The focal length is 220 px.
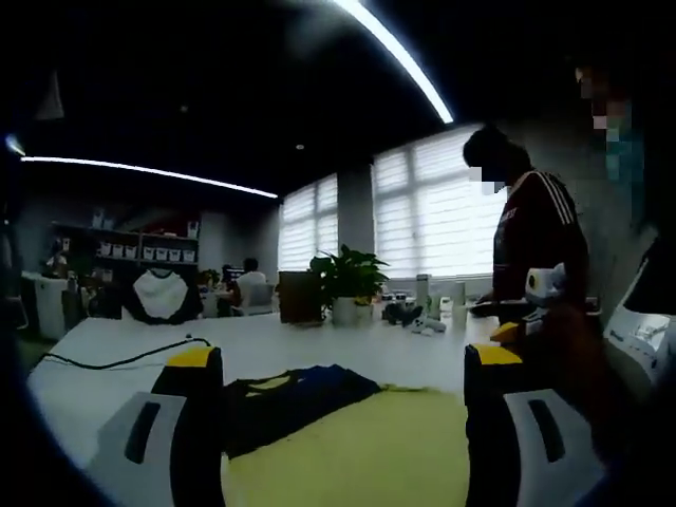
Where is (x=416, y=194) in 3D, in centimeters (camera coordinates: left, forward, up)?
(-86.9, 257.4, 68.5)

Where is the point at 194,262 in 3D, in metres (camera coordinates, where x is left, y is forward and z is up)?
(3.341, 4.100, -0.259)

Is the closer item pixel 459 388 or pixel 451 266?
pixel 459 388

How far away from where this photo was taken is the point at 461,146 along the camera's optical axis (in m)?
2.186

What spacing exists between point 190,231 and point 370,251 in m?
4.038

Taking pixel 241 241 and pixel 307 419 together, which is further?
pixel 241 241

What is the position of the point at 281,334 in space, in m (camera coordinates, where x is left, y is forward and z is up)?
(0.249, 0.792, -0.323)

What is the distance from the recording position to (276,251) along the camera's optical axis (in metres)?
4.548

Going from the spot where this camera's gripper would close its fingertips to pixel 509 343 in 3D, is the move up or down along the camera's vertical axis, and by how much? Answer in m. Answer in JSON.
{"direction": "down", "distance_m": 0.089}

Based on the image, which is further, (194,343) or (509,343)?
(194,343)

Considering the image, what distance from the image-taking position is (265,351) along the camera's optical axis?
57.7 centimetres

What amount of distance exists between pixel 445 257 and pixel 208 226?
195.61 inches

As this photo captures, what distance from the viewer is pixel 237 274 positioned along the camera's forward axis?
319.7 cm

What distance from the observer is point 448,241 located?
2.287 meters

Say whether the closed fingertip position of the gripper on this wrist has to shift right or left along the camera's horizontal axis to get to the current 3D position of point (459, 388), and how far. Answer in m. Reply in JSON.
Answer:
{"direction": "right", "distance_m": 0.213}

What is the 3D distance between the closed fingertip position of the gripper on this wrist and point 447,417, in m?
0.266

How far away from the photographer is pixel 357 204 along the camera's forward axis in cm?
313.5

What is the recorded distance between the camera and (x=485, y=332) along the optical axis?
2.061 ft

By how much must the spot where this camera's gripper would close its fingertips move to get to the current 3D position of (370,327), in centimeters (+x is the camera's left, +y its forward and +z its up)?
(-10.5, 77.1, -27.5)

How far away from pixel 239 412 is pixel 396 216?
2.714 m

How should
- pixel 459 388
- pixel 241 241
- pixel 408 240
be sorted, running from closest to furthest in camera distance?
pixel 459 388 < pixel 408 240 < pixel 241 241

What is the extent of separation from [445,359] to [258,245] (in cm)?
518.1

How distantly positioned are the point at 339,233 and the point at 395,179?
3.791 feet

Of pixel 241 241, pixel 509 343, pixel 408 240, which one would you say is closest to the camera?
pixel 509 343

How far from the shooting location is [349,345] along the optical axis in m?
0.653

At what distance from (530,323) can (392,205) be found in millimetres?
2668

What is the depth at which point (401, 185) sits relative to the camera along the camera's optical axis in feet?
8.912
